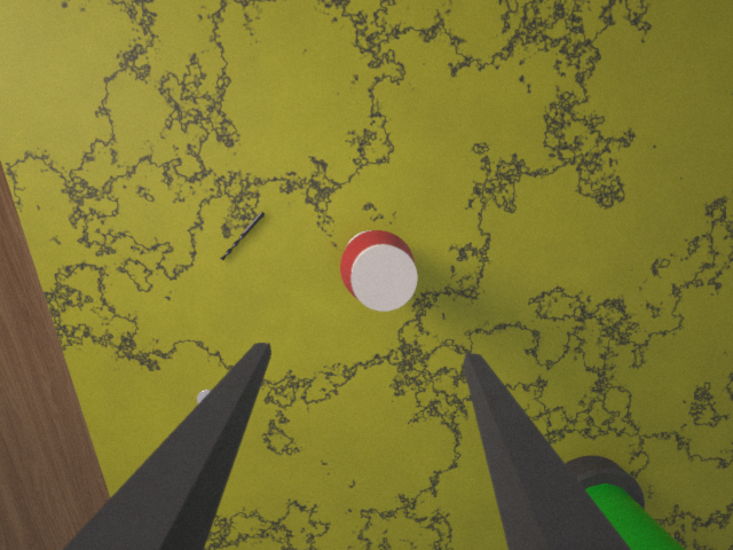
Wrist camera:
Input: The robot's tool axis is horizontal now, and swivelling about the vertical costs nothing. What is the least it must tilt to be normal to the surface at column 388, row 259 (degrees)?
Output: 90 degrees
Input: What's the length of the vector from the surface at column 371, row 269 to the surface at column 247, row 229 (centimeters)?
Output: 16.9 cm
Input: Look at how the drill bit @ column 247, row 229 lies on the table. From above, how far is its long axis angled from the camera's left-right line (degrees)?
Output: 47 degrees
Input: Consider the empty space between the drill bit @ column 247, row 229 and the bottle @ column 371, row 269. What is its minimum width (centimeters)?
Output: 7.5 cm
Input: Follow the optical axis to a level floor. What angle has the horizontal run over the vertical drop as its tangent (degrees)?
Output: 8 degrees
